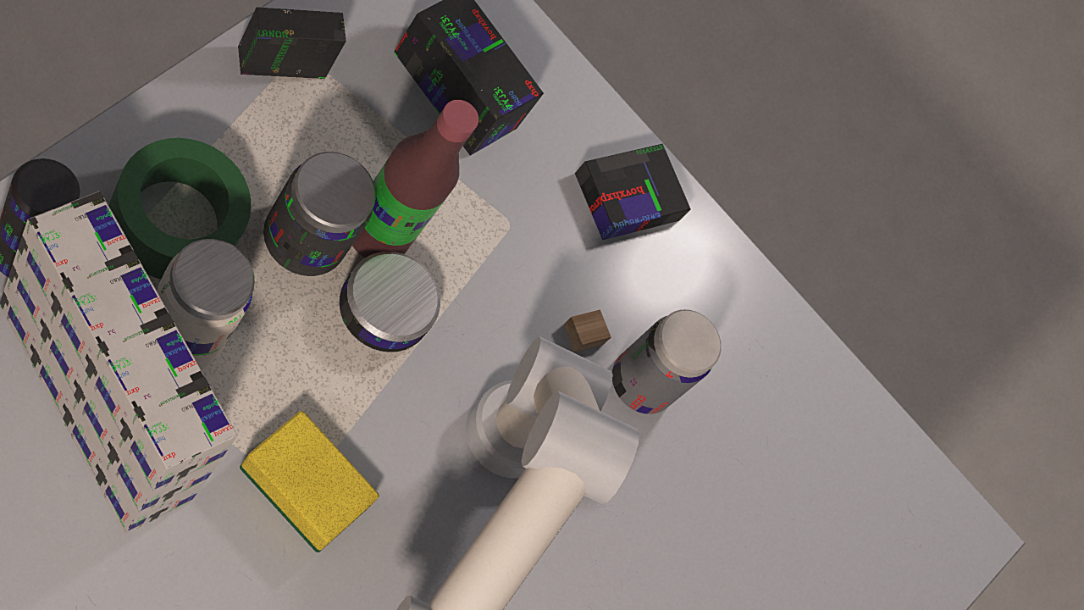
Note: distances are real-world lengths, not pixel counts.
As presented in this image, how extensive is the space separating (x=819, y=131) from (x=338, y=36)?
158.9 cm

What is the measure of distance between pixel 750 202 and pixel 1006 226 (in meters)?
0.467

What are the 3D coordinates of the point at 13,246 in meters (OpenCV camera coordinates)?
(-0.425, -0.047, 1.645)

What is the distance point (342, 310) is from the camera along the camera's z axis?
70.35 inches

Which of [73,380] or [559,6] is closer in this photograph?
[73,380]

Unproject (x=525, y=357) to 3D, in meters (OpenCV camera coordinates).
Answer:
(-0.014, 0.044, 1.715)

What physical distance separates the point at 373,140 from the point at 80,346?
0.418 m

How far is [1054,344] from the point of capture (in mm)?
3286

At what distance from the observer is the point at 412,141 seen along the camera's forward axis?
170.0cm

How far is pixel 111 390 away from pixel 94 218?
5.24 inches

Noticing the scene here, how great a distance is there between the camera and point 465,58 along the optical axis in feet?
6.090

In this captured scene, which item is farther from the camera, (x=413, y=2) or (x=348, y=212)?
(x=413, y=2)

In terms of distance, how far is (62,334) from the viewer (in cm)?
158.1

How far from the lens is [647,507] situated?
1.834m

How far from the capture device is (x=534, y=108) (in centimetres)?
195.4

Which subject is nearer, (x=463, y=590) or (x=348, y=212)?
(x=463, y=590)

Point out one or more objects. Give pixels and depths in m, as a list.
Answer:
- jar [207,295]: 1.620 m

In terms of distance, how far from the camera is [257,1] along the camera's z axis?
299.6 centimetres
